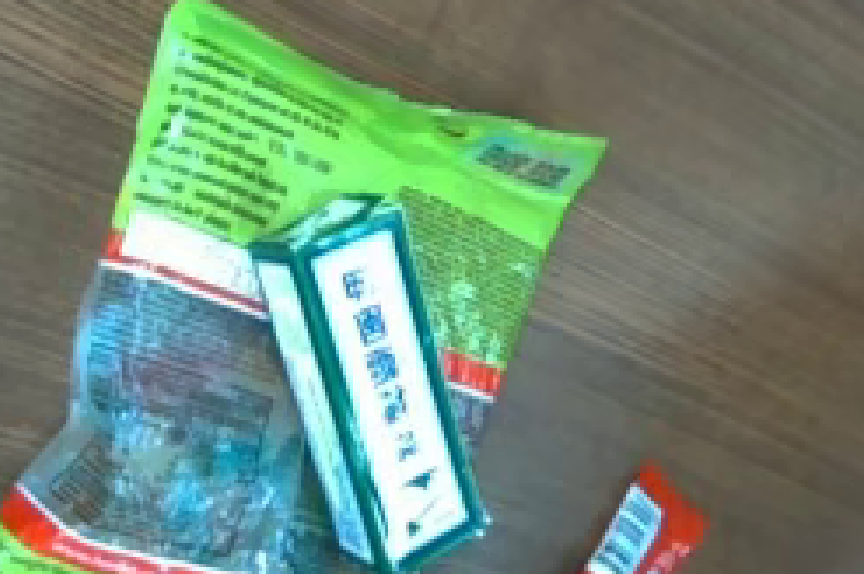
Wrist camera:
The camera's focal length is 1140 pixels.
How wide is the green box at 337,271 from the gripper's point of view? approx. 3.8 cm
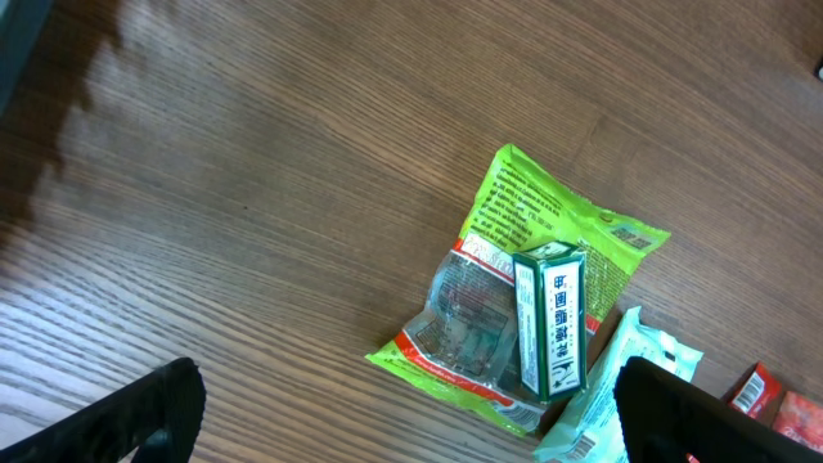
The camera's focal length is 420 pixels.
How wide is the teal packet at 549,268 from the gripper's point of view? approx. 3.9 cm
